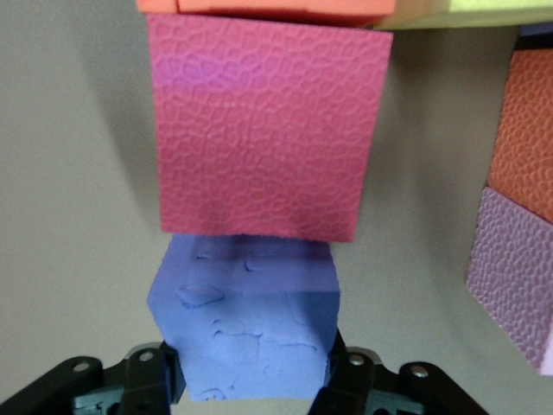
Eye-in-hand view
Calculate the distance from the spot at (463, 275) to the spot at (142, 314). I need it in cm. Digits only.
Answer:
17.9
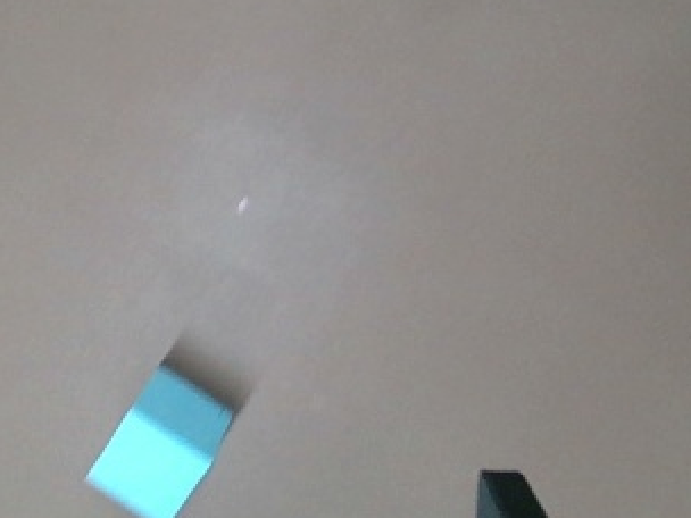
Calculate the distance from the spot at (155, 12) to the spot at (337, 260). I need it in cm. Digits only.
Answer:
18.6
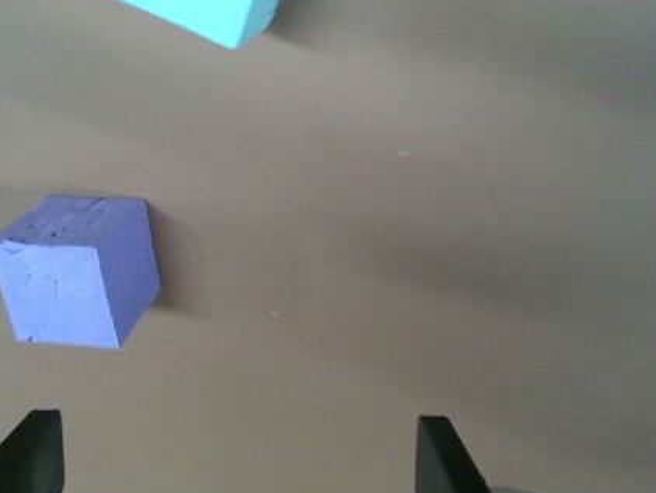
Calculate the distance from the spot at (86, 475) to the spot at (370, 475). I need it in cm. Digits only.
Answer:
21.6
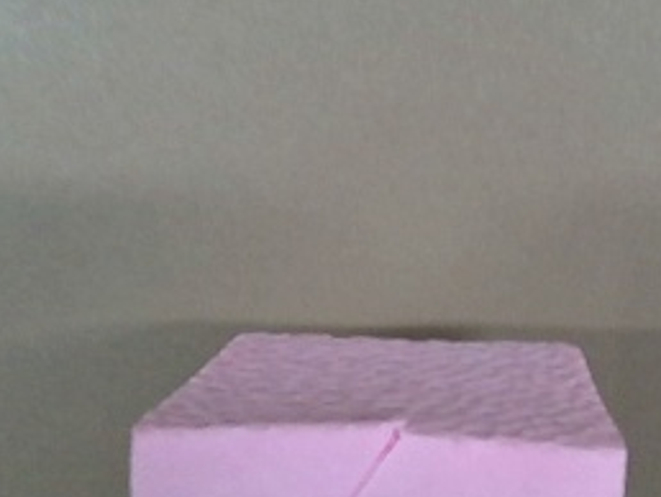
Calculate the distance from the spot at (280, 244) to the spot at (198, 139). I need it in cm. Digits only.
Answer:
2.8
